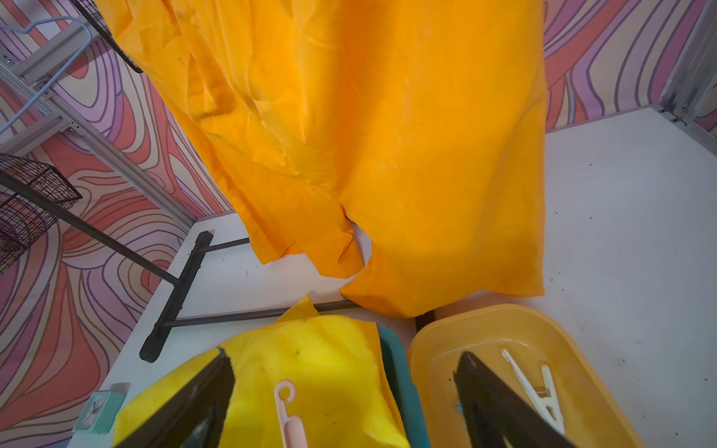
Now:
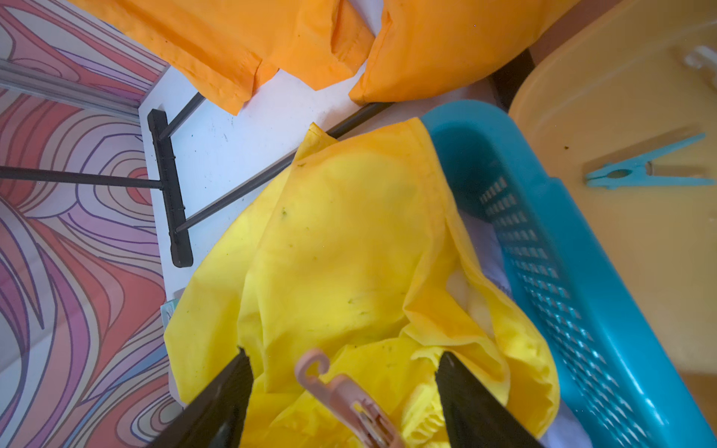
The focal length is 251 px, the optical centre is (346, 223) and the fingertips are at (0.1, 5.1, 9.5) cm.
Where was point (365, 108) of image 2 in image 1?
[345, 301]
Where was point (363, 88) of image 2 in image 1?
[348, 290]
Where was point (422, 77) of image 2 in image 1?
[378, 301]
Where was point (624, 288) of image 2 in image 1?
out of view
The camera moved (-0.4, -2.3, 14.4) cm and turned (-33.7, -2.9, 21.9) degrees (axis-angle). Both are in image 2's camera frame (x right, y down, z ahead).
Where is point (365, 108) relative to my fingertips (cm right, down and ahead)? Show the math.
In image 1: (345, 301)
Lens distortion: small, but non-square pixels can throw off triangulation
Depth by eye ≈ 27.2 cm
Right of the camera ≈ 2.1 cm
Down from the camera ≈ -11.7 cm
Offset = (right, down, depth) - fingertips = (2.1, -11.7, 27.2) - (0.1, 5.1, 9.5) = (2.0, -16.8, 17.7) cm
Between the fingers? no
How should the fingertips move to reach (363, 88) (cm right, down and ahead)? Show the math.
In image 1: (348, 290)
Lens distortion: small, but non-square pixels can throw off triangulation
Depth by eye ≈ 25.4 cm
Right of the camera ≈ 1.7 cm
Down from the camera ≈ -12.8 cm
Offset = (right, down, depth) - fingertips = (1.7, -12.8, 25.4) - (0.1, 5.1, 9.5) = (1.6, -17.9, 15.9) cm
Between the fingers? no
